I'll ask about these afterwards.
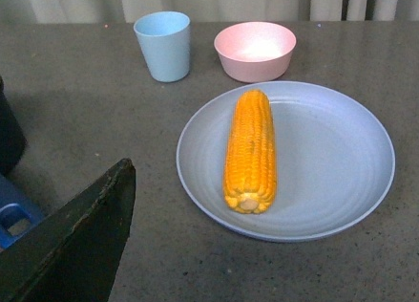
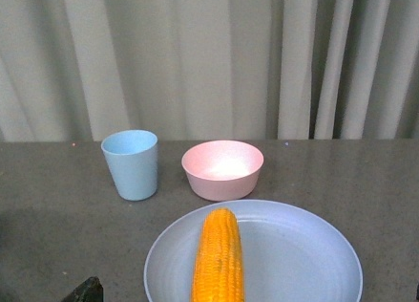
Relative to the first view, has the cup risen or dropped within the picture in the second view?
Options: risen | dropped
dropped
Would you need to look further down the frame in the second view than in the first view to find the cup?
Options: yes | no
yes
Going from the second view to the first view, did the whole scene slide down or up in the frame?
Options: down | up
up
